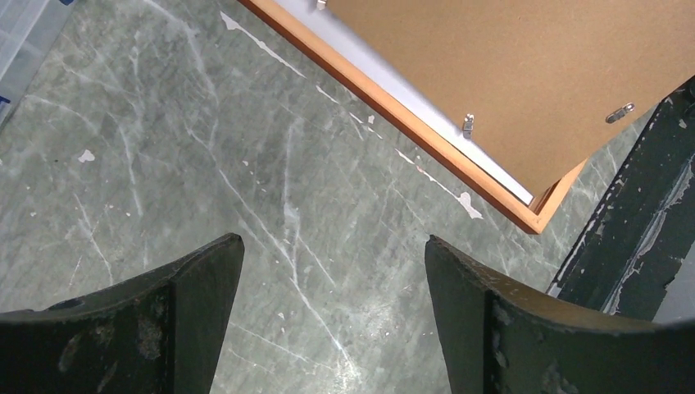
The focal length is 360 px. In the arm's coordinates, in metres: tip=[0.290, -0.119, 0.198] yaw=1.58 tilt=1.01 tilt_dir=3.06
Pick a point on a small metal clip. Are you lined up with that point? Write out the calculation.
Small metal clip: pixel (629, 107)
Going straight down, the gripper lands at: (312, 239)
Offset right in the picture ≈ 0.271 m
Offset up in the picture ≈ 0.118 m
Picture right, in the arm's axes = (cos(yaw), sin(yaw)) = (cos(1.58), sin(1.58)) = (-0.009, 1.000)
Picture up, in the arm's axes = (-sin(yaw), cos(yaw)) = (-1.000, -0.009)
Move = offset right · picture right + offset up · picture up = 0.271 · (-0.009, 1.000) + 0.118 · (-1.000, -0.009) = (-0.120, 0.270) m
New position = tip + move = (0.290, -0.119) + (-0.120, 0.270) = (0.170, 0.151) m
Length of the move = √((-0.120)² + 0.270²) = 0.295 m
Lined up (within 0.02 m)? 0.295 ≥ 0.02, so no
